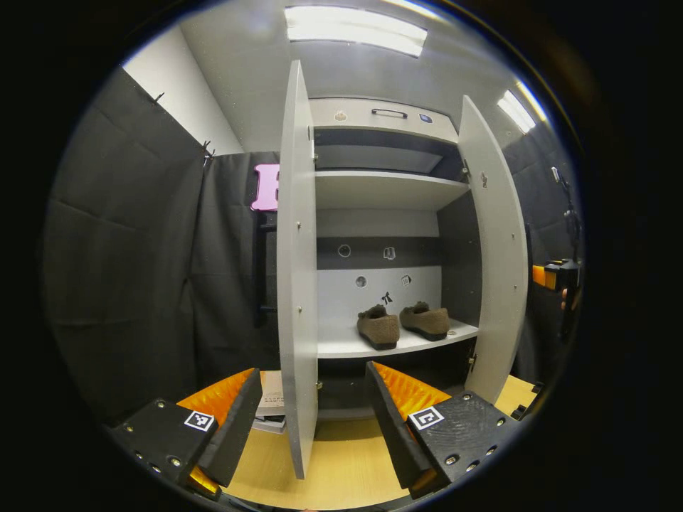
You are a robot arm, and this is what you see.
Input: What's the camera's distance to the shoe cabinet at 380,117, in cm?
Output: Its depth is about 55.3 cm.
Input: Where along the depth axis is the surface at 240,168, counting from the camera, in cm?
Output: Approximately 124.6 cm.
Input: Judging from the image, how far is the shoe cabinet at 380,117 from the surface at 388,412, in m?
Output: roughly 0.730 m
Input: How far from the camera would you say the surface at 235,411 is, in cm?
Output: I'd estimate 8.6 cm.
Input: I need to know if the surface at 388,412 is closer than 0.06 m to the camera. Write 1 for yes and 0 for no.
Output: 0
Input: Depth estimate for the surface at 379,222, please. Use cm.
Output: Approximately 79.7 cm.
